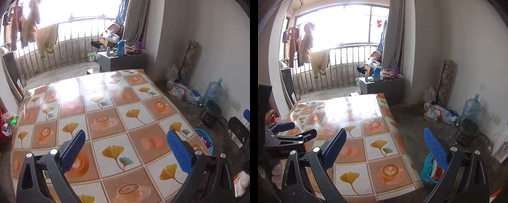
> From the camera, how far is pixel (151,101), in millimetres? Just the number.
345
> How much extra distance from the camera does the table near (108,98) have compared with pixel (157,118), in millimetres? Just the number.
59
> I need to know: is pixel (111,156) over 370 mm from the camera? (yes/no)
No
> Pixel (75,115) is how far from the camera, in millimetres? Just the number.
274
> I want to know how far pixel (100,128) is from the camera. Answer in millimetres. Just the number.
247
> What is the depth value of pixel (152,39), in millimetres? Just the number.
1132
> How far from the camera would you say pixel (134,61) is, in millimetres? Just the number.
1148
